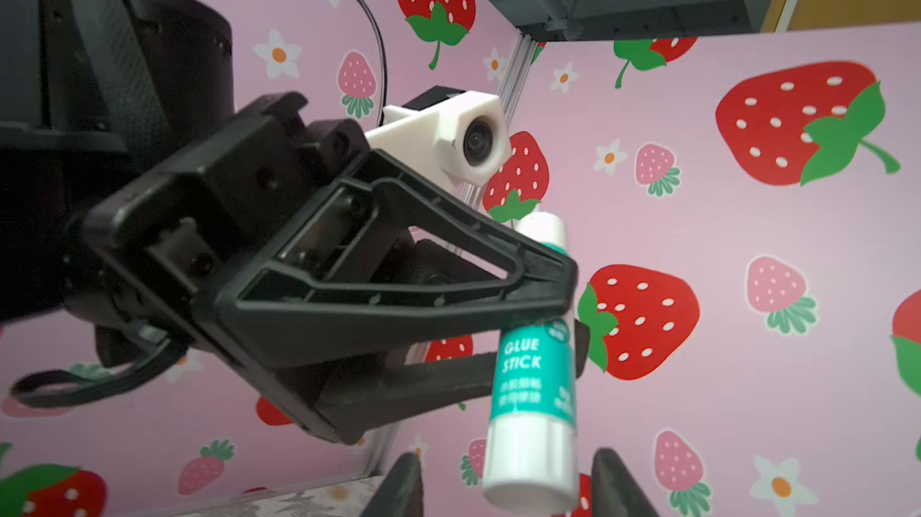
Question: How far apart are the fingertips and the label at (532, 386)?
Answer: 0.025m

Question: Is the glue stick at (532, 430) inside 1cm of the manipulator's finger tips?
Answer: no

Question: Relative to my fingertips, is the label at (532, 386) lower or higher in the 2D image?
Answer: higher

